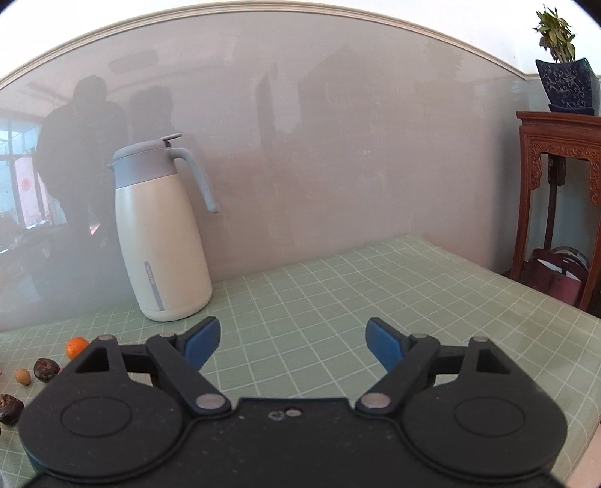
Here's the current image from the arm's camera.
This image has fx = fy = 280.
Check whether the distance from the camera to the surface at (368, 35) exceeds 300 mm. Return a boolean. True
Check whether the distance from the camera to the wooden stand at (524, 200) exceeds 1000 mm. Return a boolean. False
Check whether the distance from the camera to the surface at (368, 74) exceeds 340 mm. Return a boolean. True
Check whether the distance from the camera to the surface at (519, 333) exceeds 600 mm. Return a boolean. False
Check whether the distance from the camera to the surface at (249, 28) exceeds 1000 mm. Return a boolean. False
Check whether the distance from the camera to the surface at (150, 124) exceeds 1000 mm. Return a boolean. False
